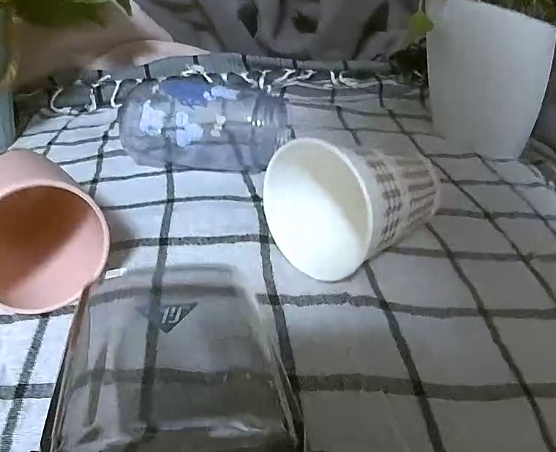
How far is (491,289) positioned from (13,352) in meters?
0.262

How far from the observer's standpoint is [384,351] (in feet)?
0.645

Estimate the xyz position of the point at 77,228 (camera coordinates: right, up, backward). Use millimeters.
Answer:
(-115, 2, -242)

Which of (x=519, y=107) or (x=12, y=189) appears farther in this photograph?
(x=519, y=107)

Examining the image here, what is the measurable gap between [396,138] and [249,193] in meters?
0.192

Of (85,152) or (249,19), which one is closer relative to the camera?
(85,152)

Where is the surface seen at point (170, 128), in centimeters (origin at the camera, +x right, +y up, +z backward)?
(-7.4, 7.3, -31.7)

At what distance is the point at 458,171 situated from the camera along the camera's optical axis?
0.380 meters

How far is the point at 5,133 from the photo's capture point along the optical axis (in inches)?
16.80

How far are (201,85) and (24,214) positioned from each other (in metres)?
0.158

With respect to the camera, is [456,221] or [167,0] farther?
[167,0]

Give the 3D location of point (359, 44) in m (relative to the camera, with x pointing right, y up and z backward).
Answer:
(0.114, 0.240, -0.551)

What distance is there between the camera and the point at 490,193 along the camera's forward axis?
350 millimetres

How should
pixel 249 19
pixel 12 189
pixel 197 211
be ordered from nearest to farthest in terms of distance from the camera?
pixel 12 189 → pixel 197 211 → pixel 249 19

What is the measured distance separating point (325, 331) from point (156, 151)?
20.1 cm

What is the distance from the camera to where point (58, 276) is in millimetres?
229

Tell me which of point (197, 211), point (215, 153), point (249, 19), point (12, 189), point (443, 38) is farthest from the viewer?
point (249, 19)

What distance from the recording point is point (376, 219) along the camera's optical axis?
0.206m

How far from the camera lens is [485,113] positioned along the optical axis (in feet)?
1.333

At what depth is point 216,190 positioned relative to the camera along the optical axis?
0.322 metres

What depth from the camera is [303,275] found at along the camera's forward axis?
240 mm

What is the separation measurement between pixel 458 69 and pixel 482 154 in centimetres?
8.7

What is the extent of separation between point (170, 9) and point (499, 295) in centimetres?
53.7
